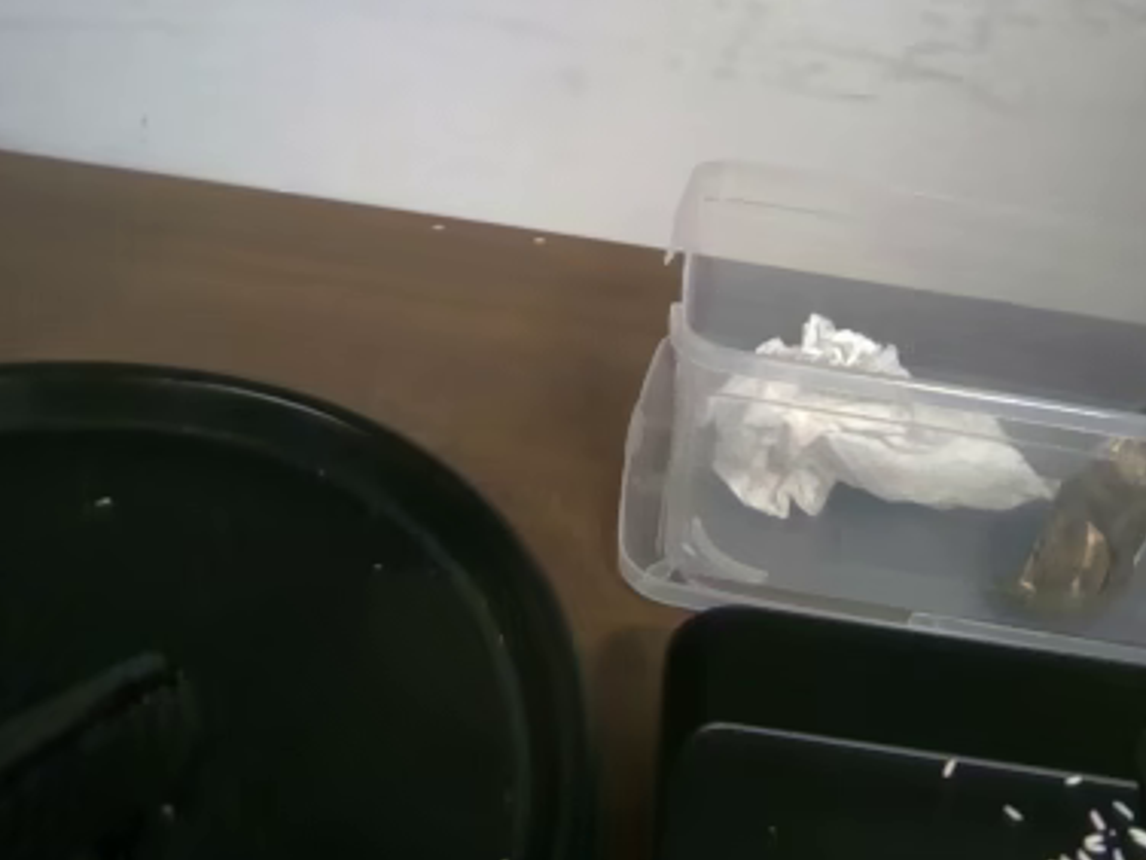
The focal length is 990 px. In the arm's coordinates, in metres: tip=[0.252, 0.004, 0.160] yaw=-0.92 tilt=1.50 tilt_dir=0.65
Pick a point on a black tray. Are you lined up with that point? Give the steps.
Black tray: at (918, 715)
Spot straight below the gripper: below the picture
Error right in the picture ≈ 0.099 m
Error up in the picture ≈ 0.146 m
Picture right, in the arm's axes = (cos(yaw), sin(yaw)) = (cos(-0.92), sin(-0.92)) = (0.606, -0.796)
Picture up, in the arm's axes = (-sin(yaw), cos(yaw)) = (0.796, 0.606)
Move = error right · picture right + error up · picture up = 0.099 · (0.606, -0.796) + 0.146 · (0.796, 0.606) = (0.176, 0.010) m
Goal = tip + move = (0.252, 0.004) + (0.176, 0.010) = (0.428, 0.014) m
Distance to move = √(0.176² + 0.010²) = 0.176 m
Lined up (within 0.02 m)? 0.176 ≥ 0.02, so no
